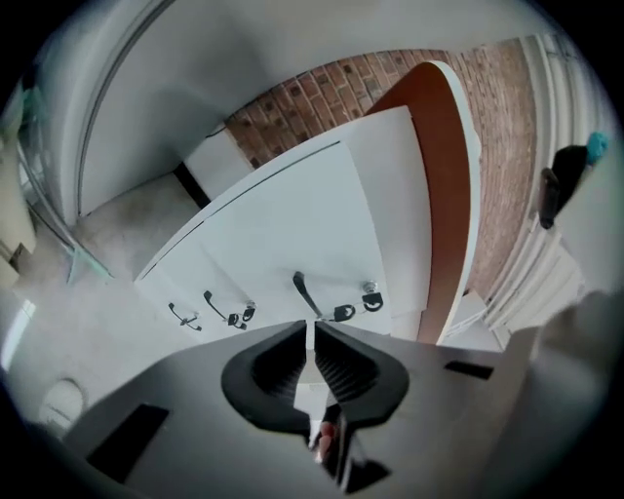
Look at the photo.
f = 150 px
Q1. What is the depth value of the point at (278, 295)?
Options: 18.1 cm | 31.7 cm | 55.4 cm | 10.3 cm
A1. 18.1 cm

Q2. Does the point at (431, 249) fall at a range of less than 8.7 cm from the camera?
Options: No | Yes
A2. No

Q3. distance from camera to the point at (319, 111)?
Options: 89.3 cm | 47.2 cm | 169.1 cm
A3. 47.2 cm

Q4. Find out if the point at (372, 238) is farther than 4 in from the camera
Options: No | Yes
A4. Yes

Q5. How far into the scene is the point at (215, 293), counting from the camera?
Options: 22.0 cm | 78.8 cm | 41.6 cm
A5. 22.0 cm

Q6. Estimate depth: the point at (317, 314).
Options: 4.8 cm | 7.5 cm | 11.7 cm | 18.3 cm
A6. 18.3 cm

